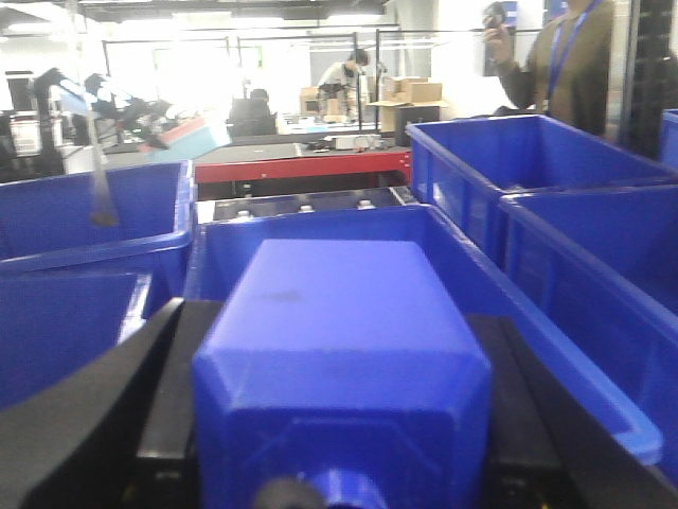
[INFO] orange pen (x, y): not in view
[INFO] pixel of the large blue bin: (318, 226)
